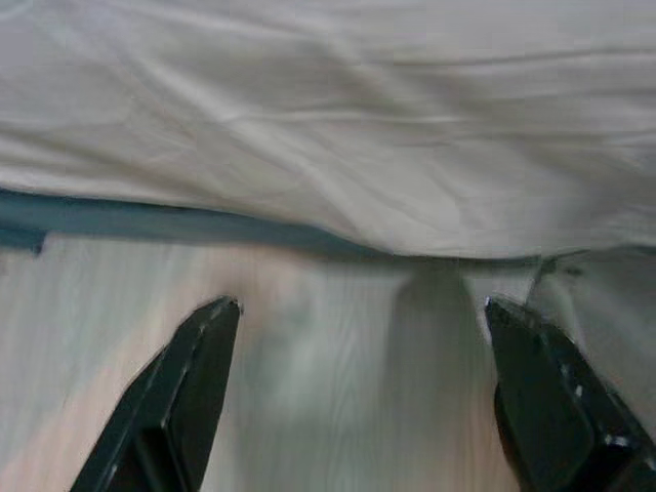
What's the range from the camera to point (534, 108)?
~18.0 cm.

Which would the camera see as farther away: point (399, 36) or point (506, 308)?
Point (399, 36).

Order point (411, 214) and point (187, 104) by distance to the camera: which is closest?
Point (187, 104).

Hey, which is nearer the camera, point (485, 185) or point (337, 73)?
Point (337, 73).

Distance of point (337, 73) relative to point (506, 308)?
~13.0 cm.

